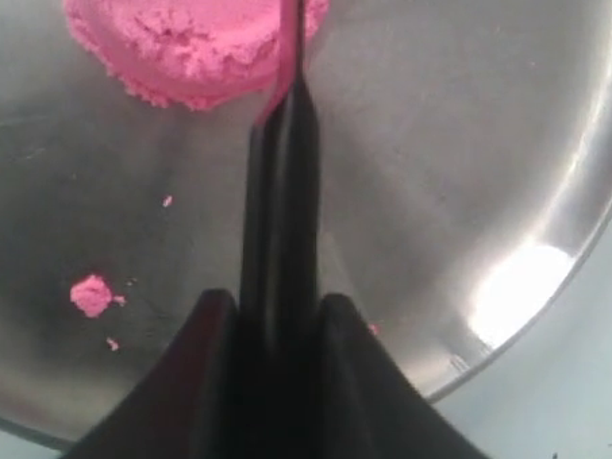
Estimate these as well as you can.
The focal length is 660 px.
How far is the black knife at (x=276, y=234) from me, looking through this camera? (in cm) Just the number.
11.3
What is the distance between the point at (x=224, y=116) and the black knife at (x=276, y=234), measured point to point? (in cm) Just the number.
8.2
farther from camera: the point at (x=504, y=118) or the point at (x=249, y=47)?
point at (x=504, y=118)
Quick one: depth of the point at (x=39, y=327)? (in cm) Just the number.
17.6
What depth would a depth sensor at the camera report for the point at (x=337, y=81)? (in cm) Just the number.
19.5
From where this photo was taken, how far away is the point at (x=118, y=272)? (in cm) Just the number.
18.2
